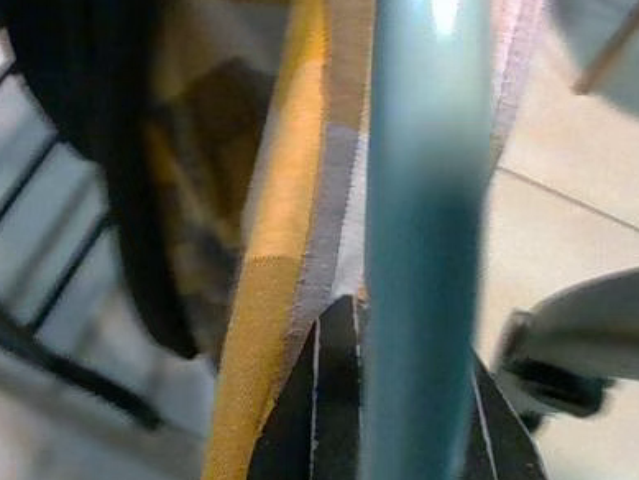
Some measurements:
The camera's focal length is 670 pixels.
### distance from camera to the point at (x=344, y=122)? In cm, please.
10.9 centimetres.

### need distance the point at (x=304, y=130) to the point at (x=160, y=446)
In cm, please.
80.4 centimetres.

### Under 60 centimetres from the camera, the point at (x=160, y=446)?
No.

### Let me know the depth of the point at (x=335, y=272). In cm, please.
10.1 centimetres.

### What depth does the camera see the point at (x=304, y=130) at? In cm, please.
11.1 centimetres.

### Measure the straight-line distance from the point at (x=335, y=272) to the point at (x=312, y=63). In cm, please.
3.8 centimetres.

### I need to know: is the point at (x=69, y=370) over 200 centimetres from the camera?
No.

